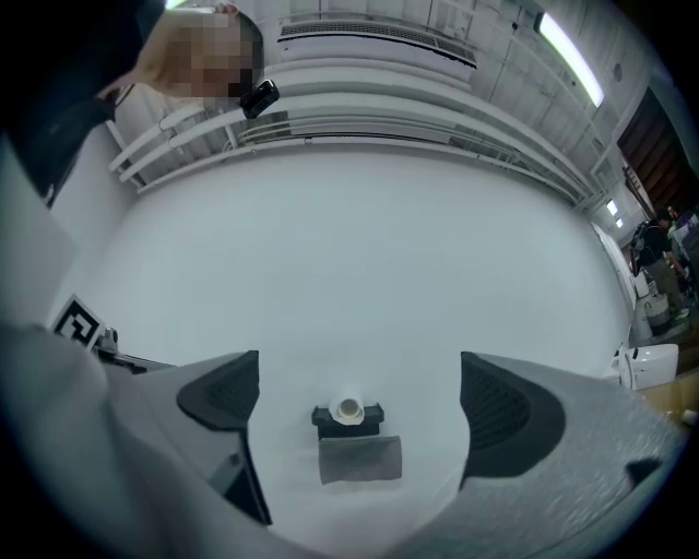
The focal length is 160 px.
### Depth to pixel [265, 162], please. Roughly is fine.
0.98 m

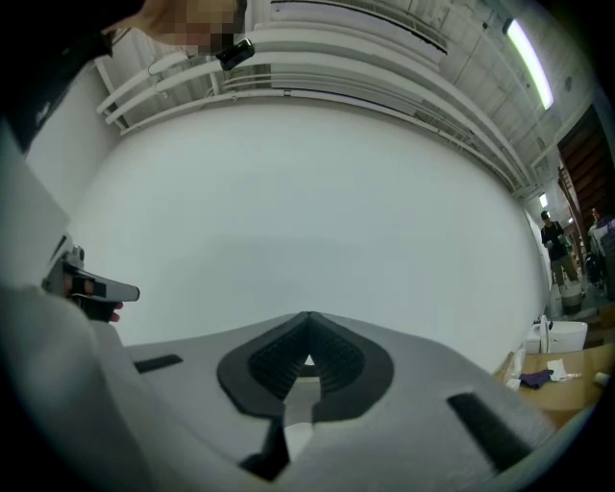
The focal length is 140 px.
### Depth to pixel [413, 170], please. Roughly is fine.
0.68 m

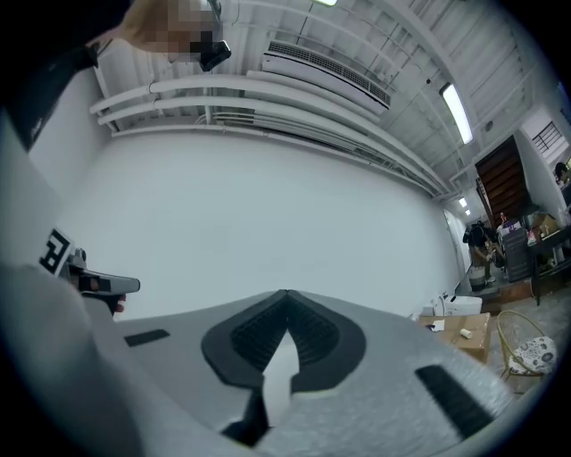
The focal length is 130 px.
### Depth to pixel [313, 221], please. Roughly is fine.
1.04 m

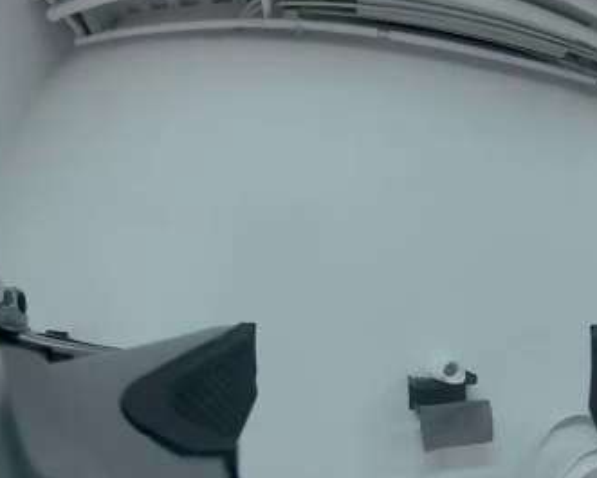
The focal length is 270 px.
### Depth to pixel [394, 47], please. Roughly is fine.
1.13 m

